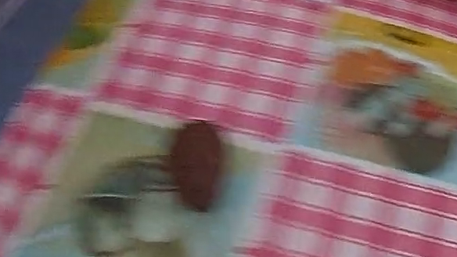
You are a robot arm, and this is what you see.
Physically, the dark brown fruit near (195, 161) is about 4.2 cm in length.
Seen from the camera, the dark brown fruit near (195, 161) lies at a depth of 22.2 cm.
Measured across, the dark brown fruit near (195, 161) comes to 2.6 cm.
